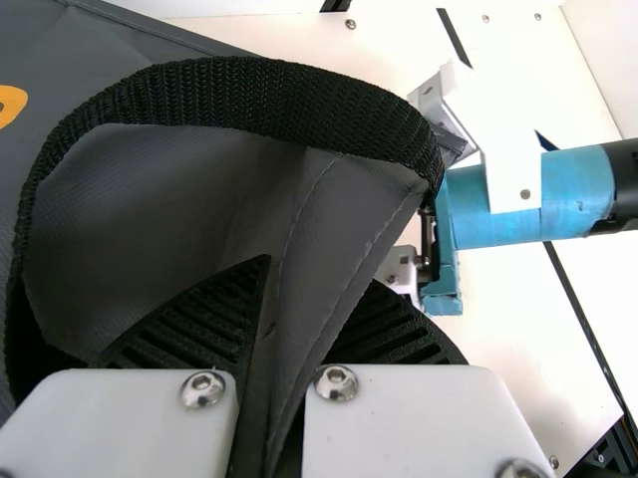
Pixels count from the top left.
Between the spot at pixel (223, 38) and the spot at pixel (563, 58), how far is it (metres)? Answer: 0.576 m
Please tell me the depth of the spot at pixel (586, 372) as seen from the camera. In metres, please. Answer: 0.482 m
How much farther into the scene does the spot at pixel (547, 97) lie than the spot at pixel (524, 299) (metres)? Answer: 0.128 m
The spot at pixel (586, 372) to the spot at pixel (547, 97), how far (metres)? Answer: 0.405 m
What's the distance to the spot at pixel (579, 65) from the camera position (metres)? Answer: 0.663 m
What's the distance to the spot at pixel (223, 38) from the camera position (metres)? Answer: 0.396 m
